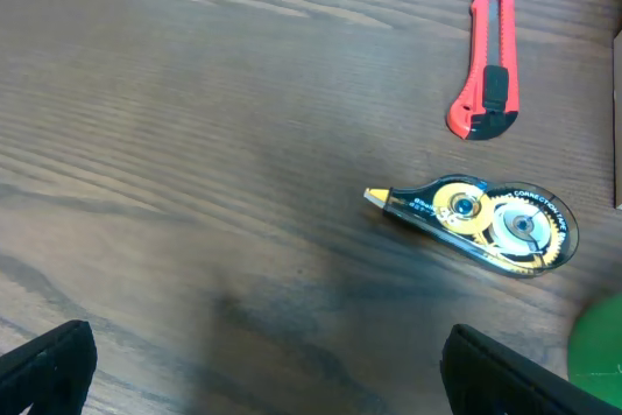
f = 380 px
- Where is the correction tape dispenser at pixel (485, 218) left-right relative to the gripper fingers, and how far in m? No need to be exact.
- right by 0.12 m
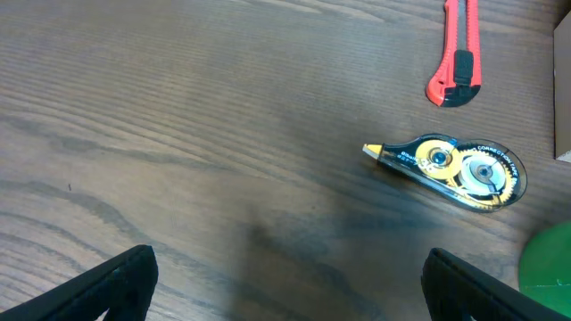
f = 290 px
- Where is the red utility knife at pixel (457, 53) left-right relative to the gripper fingers, and how far in m? No need to be exact.
- right by 0.15 m
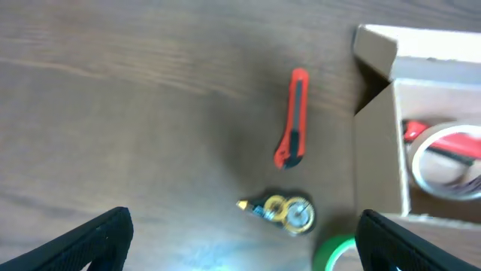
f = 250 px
- Where is the dispenser at pixel (282, 212) left-right relative to the gripper fingers, and how far in m? No need to be exact.
- right by 0.05 m
